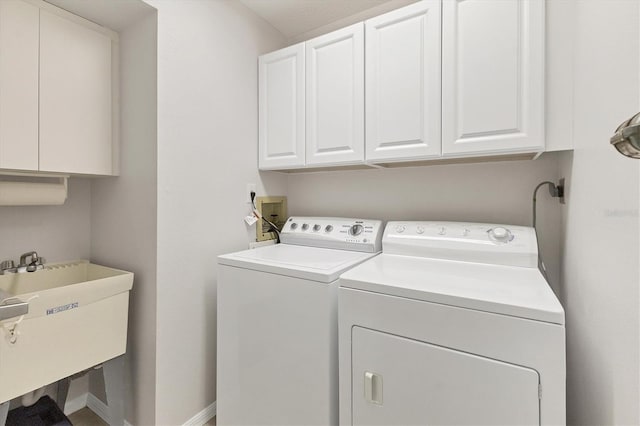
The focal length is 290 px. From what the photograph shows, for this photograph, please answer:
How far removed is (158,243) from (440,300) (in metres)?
1.31

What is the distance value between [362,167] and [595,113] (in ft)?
3.86

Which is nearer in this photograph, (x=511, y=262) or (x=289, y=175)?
(x=511, y=262)

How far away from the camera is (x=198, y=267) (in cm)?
164

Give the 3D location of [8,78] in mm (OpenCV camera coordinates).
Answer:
(-1371, -592, 1277)

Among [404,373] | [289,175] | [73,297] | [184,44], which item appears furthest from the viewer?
[289,175]

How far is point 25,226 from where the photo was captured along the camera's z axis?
1572 millimetres

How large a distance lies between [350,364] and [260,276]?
1.83ft

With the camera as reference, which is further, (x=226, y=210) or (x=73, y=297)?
(x=226, y=210)

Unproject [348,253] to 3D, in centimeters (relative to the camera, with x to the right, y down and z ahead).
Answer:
(17, 24, 169)

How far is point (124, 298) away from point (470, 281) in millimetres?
1592

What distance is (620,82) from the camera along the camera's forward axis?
0.71 m

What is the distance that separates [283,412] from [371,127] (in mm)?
1470

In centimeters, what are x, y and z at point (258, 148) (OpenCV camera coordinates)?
(-43, -45, 202)

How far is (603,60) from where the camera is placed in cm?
83

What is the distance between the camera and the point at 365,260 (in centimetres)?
153

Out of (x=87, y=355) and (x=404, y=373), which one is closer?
(x=404, y=373)

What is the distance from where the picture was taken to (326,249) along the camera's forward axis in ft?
5.98

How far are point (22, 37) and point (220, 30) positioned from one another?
0.92 m

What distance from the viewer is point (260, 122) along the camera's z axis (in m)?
2.01

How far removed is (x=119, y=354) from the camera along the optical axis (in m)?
1.44

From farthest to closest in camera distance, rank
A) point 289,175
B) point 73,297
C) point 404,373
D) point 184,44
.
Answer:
point 289,175, point 184,44, point 73,297, point 404,373

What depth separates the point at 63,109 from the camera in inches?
57.4
